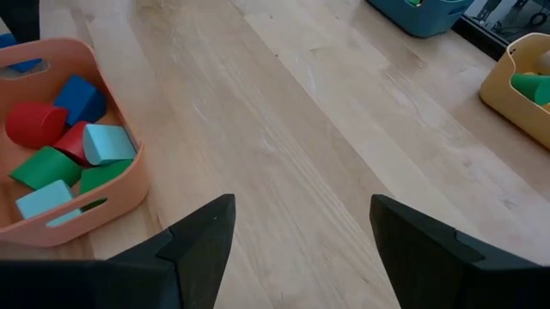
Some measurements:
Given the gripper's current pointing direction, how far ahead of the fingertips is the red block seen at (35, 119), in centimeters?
11.4

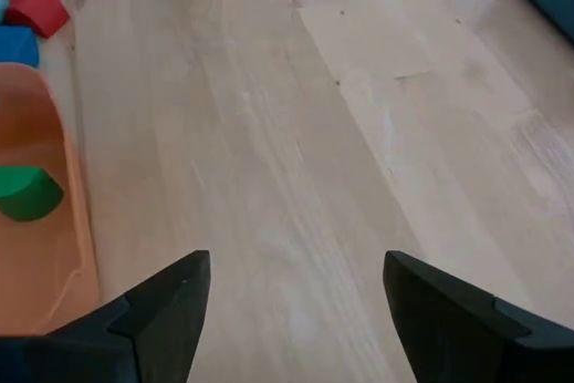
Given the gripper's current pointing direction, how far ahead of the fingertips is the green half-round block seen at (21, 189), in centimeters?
8.5

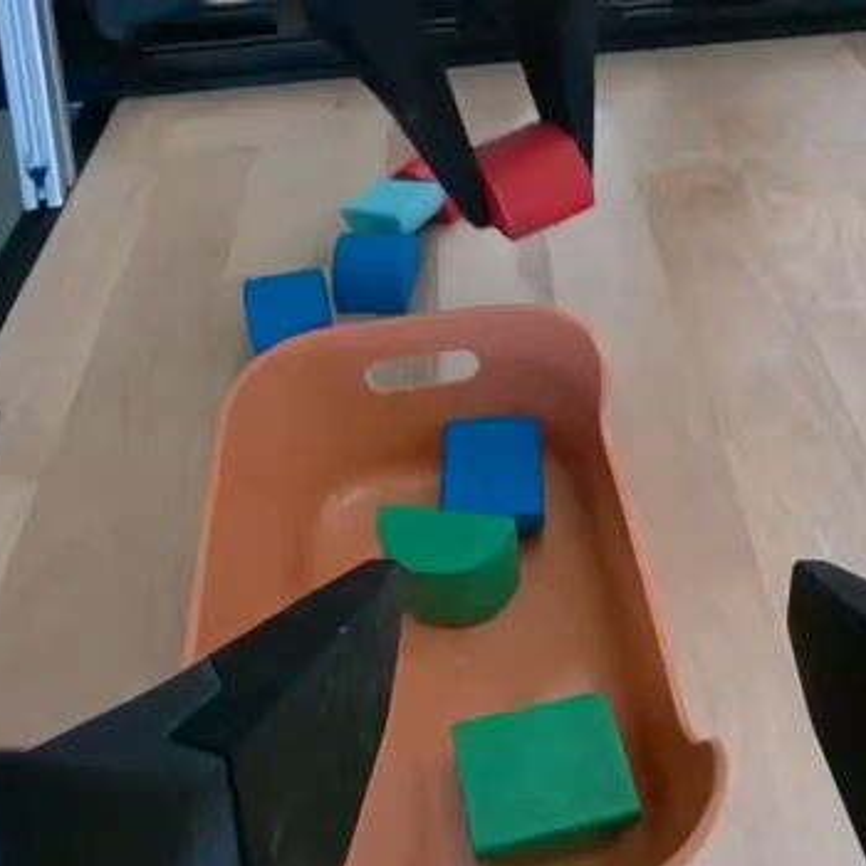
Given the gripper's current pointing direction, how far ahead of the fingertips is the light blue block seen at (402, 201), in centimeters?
25.7

